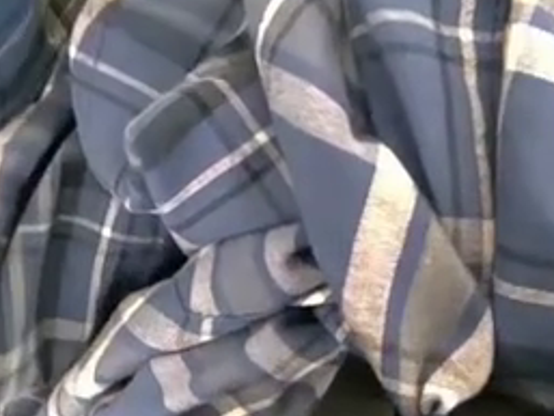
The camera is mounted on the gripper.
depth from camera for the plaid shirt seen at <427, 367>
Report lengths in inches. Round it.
3 in

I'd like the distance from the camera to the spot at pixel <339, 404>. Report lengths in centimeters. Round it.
8 cm

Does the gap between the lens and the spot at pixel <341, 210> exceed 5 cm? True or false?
true

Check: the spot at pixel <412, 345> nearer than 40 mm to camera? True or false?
false

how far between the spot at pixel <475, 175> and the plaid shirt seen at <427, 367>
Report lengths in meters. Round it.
0.03 m

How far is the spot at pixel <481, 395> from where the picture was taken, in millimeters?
85 mm

